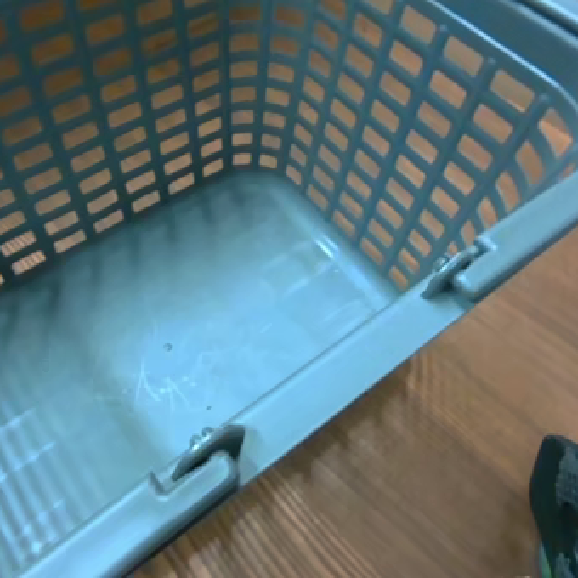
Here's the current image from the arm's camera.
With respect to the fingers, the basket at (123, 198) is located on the left.
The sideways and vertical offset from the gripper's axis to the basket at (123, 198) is 4.3 inches left and 2.8 inches down.
